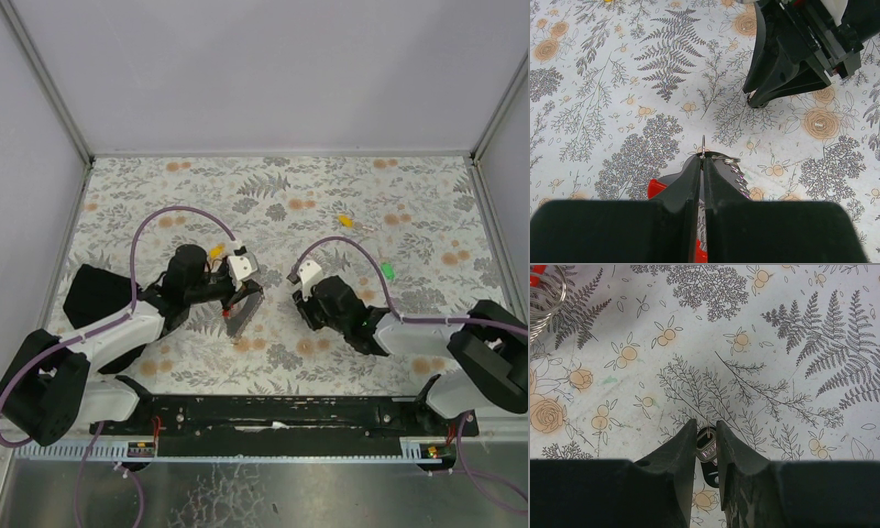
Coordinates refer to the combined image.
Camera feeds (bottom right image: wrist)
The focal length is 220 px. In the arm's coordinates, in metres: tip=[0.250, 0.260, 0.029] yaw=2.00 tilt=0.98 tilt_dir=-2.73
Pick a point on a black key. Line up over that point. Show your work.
Black key: pixel (706, 451)
Going straight down, the gripper lands at: (705, 425)
Gap right in the picture ≈ 0.001 m
Gap up in the picture ≈ -0.020 m
Picture right, in the arm's axes = (cos(yaw), sin(yaw)) = (cos(2.00), sin(2.00)) = (-0.416, 0.909)
Picture up, in the arm's axes = (-sin(yaw), cos(yaw)) = (-0.909, -0.416)
Move = gap right × picture right + gap up × picture up = 0.001 × (-0.416, 0.909) + (-0.020) × (-0.909, -0.416) = (0.018, 0.009) m
New position = tip + move = (0.250, 0.260) + (0.018, 0.009) = (0.268, 0.269) m
Distance to move = √(0.018² + 0.009²) = 0.02012 m
Lined up before the move (within 0.02 m)? 0.02012 ≥ 0.02, so no
